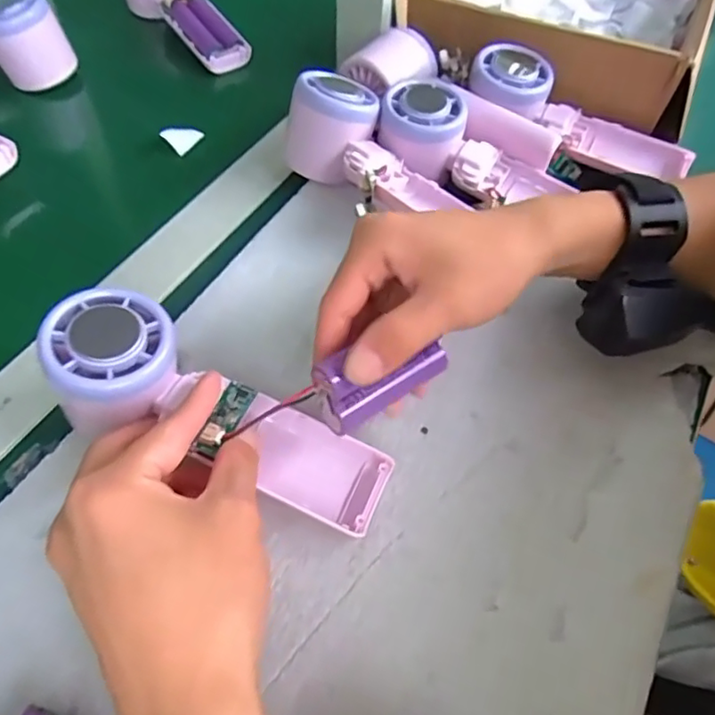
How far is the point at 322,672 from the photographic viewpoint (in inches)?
9.54

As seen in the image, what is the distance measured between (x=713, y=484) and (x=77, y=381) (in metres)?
1.180

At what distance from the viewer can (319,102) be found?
36.3cm

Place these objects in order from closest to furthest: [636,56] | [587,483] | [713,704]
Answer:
[587,483] → [713,704] → [636,56]

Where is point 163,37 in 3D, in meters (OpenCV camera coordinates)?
(-0.179, -0.295, 0.549)

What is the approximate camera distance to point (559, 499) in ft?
0.939

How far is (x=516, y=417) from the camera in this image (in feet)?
1.017

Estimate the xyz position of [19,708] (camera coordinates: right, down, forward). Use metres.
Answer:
(-0.128, 0.133, 0.225)

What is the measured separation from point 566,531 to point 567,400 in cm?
7.2

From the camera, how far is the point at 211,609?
0.629 ft

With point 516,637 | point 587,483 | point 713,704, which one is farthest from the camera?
point 713,704

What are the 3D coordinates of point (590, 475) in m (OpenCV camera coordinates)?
(0.114, 0.058, 0.292)

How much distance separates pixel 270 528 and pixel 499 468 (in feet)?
0.379

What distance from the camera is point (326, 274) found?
0.364 metres

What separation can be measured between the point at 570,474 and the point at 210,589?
7.16 inches

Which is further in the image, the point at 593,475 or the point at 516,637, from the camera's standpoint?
the point at 593,475

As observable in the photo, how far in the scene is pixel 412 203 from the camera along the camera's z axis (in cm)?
38.4

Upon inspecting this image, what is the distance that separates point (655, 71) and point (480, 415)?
278 mm

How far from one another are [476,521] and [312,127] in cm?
25.4

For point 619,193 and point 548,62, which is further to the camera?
point 548,62

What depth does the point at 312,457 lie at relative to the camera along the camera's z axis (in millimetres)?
287

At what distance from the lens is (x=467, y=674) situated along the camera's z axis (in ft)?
0.801

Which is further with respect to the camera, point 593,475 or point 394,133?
point 394,133
